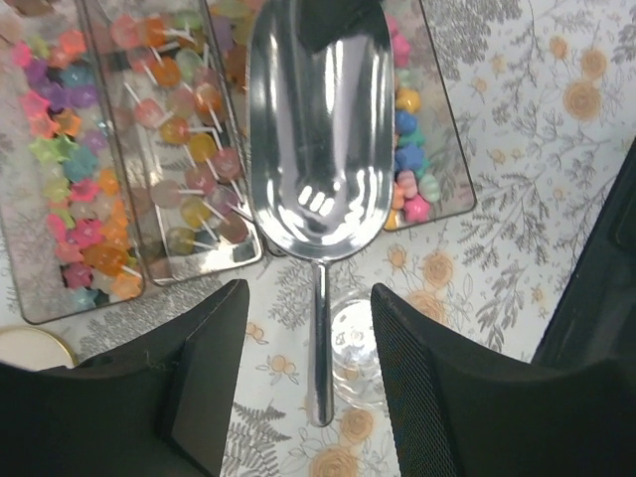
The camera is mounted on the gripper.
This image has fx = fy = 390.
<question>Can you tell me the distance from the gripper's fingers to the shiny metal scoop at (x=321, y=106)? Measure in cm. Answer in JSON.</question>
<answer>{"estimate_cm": 7.3}</answer>
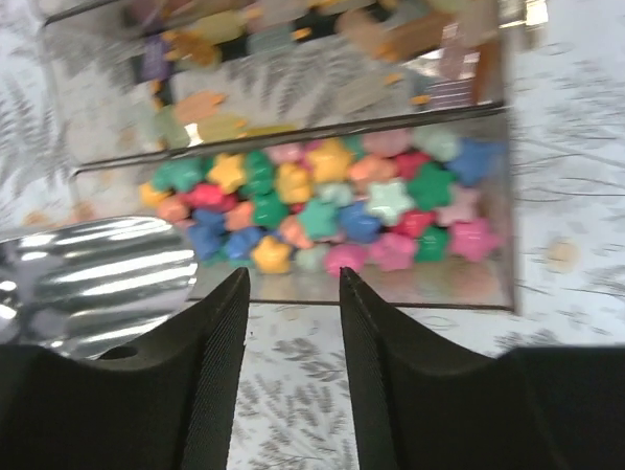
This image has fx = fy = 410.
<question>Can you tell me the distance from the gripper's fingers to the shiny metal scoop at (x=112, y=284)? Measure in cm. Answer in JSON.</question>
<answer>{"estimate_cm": 10.0}</answer>
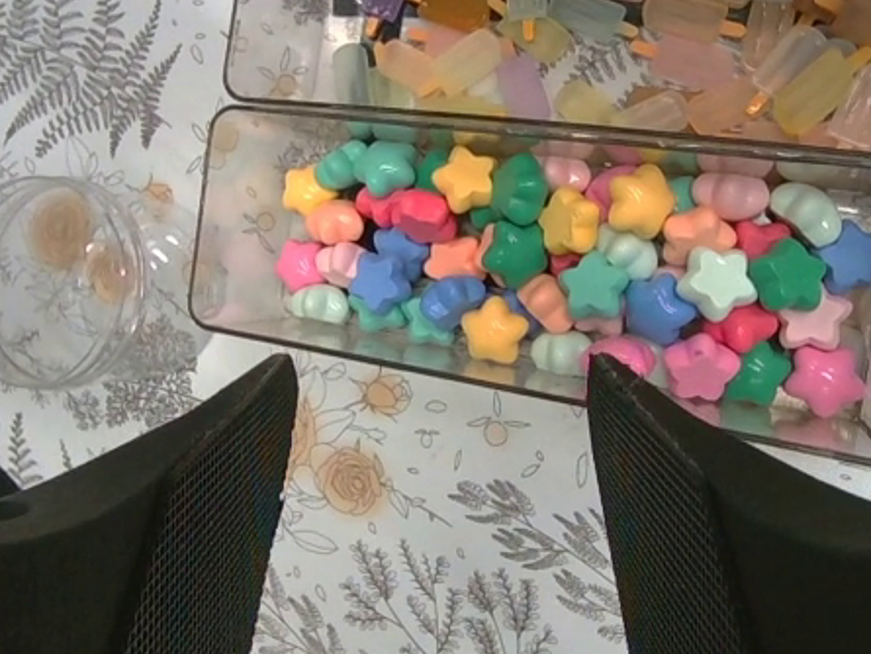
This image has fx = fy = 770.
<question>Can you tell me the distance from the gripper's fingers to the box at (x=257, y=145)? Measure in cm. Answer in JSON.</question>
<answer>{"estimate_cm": 17.1}</answer>
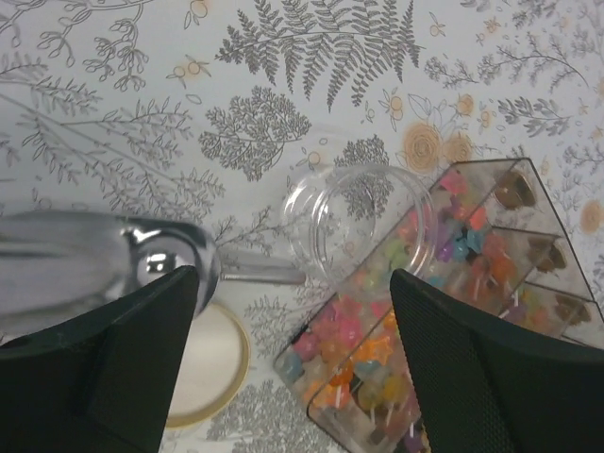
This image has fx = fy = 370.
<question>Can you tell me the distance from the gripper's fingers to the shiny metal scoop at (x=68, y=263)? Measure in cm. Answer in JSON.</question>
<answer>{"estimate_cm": 13.7}</answer>
